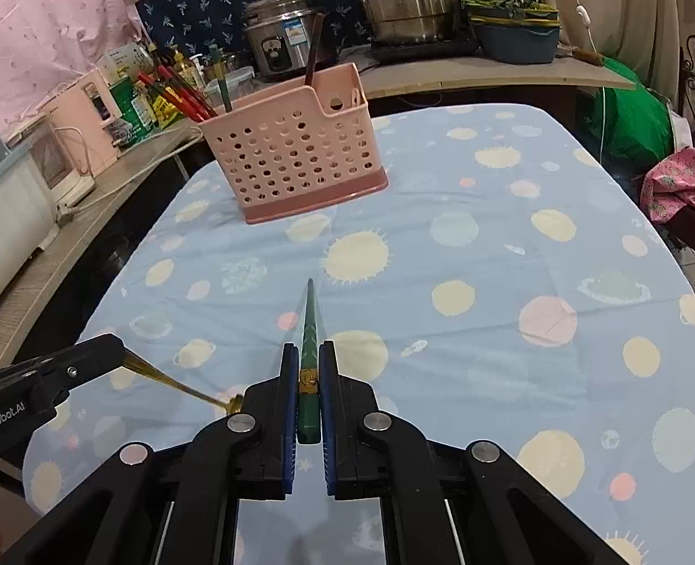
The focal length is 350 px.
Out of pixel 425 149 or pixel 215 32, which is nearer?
pixel 425 149

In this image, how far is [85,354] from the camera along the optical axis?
0.429 ft

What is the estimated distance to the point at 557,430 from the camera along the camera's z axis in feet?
0.58

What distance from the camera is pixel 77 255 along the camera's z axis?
402 millimetres

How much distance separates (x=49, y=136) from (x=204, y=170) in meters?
0.42

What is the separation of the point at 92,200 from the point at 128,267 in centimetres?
23.5

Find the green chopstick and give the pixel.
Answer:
(309, 336)

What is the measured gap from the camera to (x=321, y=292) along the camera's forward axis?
1.026 feet

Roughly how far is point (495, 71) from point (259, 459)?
0.80 meters

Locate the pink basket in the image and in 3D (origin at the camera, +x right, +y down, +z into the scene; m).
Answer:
[291, 153], at (-0.060, -0.143, 0.365)

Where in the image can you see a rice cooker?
(280, 32)

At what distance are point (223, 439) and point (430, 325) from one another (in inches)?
8.39

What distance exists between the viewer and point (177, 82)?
0.31 metres

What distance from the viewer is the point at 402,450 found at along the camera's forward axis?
0.07 meters

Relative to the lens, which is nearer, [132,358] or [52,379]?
[52,379]

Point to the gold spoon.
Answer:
(173, 382)

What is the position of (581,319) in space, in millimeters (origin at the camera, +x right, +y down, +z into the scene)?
(180, 30, 222)

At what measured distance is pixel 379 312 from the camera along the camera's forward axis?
28.1 centimetres

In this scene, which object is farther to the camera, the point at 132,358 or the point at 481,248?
the point at 481,248

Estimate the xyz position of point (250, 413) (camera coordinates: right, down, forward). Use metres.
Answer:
(-0.024, 0.033, 0.081)

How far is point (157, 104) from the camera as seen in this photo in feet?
2.95
